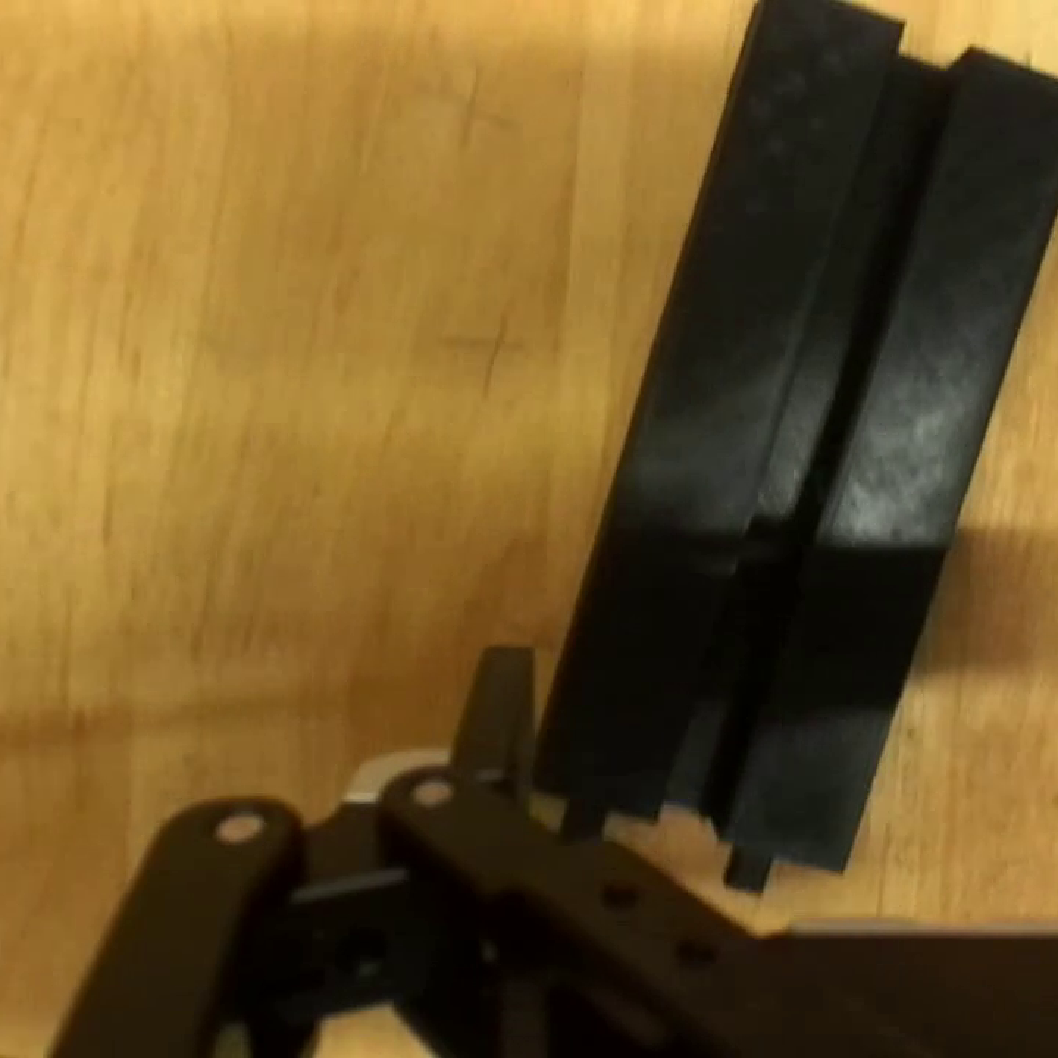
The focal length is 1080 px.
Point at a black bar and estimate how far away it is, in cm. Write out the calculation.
Pixel: (1019, 112)
Opposite edges: (784, 857), (1026, 69)
Apparent size = sqrt((1026 - 784)^2 + (857 - 69)^2) = 824 px
Physical size: about 14.9 cm
Depth = focal length * physical size / apparent size = 1080 * 14.9 / 824 = 19.5 cm
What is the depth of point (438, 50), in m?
0.198
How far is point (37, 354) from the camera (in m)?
0.198
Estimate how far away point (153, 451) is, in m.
0.202
